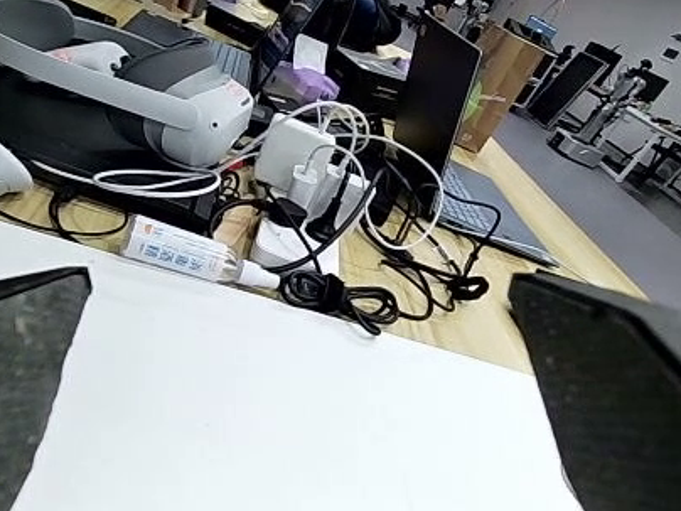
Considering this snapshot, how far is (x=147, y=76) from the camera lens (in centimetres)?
46.2

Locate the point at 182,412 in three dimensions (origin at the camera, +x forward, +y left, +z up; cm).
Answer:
(31.6, 10.1, -10.0)

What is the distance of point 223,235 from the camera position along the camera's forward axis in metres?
0.51

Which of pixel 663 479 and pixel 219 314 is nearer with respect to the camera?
pixel 663 479

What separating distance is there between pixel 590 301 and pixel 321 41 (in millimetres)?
1072

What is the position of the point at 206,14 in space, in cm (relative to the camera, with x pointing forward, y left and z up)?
(120.4, 31.8, 56.9)

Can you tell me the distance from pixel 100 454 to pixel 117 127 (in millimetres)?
333

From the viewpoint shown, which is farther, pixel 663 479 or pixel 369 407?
pixel 369 407

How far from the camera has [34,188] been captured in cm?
43.5

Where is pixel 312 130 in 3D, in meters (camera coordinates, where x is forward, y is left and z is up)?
(0.566, 0.032, 0.138)

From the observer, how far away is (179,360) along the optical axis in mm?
350

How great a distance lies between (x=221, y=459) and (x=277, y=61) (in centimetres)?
74.5

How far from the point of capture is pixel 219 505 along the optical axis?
11.00 inches

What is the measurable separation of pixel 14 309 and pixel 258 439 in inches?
11.15

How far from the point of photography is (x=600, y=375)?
72 mm

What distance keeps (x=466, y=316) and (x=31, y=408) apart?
577 millimetres

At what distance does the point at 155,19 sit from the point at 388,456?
98.7 cm

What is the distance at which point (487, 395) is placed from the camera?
485 millimetres

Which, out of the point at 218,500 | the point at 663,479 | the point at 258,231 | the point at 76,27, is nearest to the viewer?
the point at 663,479

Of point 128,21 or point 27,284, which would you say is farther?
point 128,21

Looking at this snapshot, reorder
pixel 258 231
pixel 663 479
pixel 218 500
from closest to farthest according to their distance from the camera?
pixel 663 479 < pixel 218 500 < pixel 258 231

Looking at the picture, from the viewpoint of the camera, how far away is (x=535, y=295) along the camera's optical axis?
90 millimetres

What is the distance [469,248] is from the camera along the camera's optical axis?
78.6 centimetres
